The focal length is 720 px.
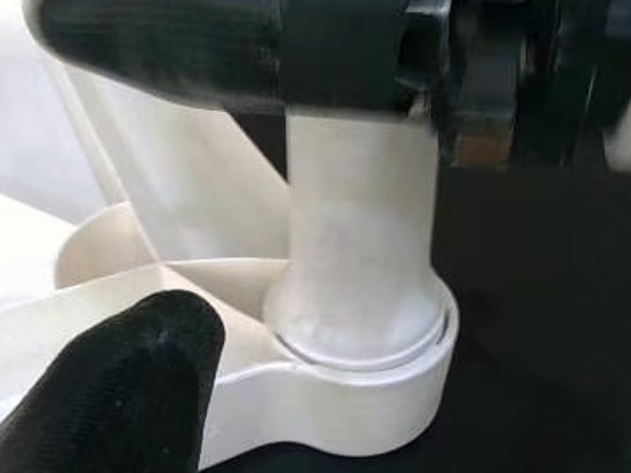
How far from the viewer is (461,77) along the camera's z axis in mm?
109

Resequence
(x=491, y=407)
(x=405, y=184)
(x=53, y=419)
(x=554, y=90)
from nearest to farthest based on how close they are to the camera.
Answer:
(x=53, y=419), (x=554, y=90), (x=405, y=184), (x=491, y=407)

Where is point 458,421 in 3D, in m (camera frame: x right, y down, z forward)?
(0.045, 0.058, 0.222)

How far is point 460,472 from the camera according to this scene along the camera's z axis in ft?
0.688

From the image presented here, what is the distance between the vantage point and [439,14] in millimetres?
105

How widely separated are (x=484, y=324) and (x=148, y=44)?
172mm

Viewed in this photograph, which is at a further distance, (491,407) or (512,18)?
(491,407)

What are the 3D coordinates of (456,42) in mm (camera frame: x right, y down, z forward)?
(22, -30, 109)

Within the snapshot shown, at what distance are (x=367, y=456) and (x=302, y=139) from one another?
0.101 meters

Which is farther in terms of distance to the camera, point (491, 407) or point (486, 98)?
point (491, 407)

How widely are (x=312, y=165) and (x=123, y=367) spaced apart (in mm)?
96

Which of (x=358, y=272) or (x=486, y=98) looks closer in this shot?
(x=486, y=98)

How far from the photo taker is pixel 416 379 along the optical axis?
199 mm

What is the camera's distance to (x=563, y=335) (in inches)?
9.86

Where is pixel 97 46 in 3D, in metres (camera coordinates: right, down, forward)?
(-0.035, -0.031, 0.120)

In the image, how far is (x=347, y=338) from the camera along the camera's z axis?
194 mm

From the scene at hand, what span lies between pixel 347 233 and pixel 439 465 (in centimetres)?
8.2

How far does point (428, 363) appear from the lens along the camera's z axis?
0.654 ft

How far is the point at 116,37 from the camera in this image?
0.389ft

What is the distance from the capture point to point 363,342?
194mm

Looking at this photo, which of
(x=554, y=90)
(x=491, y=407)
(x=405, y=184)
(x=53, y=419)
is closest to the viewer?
(x=53, y=419)

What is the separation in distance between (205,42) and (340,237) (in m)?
0.073
